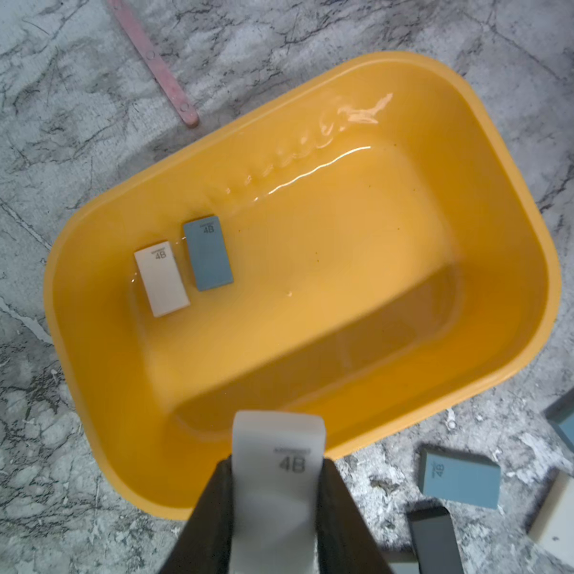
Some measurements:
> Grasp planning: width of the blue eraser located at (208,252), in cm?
2.5 cm.
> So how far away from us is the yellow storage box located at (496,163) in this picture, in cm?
15.3 cm.
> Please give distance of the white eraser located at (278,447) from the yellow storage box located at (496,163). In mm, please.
159 mm.
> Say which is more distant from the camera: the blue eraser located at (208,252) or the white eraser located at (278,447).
The blue eraser.
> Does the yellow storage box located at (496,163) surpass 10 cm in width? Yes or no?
Yes.
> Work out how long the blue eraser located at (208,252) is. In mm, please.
45 mm.
